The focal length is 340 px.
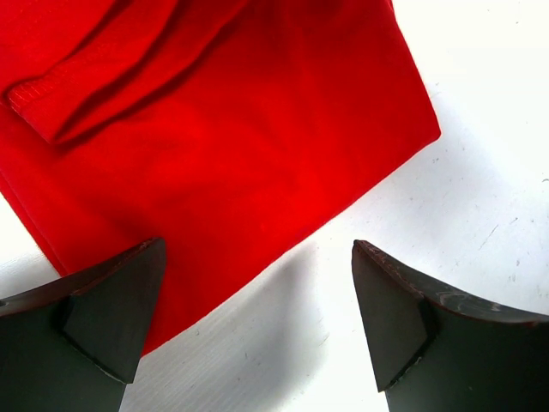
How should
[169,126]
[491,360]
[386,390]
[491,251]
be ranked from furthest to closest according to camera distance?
1. [491,251]
2. [169,126]
3. [386,390]
4. [491,360]

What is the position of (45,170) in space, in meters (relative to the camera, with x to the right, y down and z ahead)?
(-0.088, -0.015, 0.132)

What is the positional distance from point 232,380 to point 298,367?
0.04 meters

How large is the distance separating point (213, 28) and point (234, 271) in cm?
12.0

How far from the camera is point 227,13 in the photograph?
167mm

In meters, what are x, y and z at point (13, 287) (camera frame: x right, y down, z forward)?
(-0.097, 0.030, 0.127)

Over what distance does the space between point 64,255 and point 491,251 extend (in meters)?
0.32

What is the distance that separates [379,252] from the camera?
0.12 meters

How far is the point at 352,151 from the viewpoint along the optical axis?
0.20 meters

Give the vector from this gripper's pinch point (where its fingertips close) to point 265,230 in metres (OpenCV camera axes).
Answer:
(0.004, -0.006, 0.026)

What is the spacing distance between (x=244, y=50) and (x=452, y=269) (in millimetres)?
225

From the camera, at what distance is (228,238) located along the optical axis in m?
0.17

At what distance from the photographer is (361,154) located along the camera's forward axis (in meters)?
0.21

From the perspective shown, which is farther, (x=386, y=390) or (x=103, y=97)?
(x=103, y=97)

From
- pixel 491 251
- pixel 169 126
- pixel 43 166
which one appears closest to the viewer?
pixel 43 166

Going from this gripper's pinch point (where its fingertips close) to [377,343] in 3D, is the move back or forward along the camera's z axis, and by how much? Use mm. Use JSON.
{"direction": "back", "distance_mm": 36}

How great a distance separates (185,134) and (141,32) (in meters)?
0.05

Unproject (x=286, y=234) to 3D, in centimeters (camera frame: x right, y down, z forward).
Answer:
(1.0, 1.4, 18.2)

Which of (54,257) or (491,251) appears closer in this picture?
(54,257)

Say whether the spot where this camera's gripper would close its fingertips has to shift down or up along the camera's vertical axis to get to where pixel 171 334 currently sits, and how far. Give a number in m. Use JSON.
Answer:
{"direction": "down", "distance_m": 0.039}

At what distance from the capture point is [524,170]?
1.079 ft

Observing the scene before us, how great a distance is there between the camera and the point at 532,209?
33.4 cm

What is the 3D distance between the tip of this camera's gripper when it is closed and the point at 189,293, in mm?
39

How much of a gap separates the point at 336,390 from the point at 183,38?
21.2 centimetres

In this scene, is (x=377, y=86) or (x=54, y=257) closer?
(x=54, y=257)

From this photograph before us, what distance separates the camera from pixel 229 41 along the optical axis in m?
0.17

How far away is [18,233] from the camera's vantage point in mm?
128
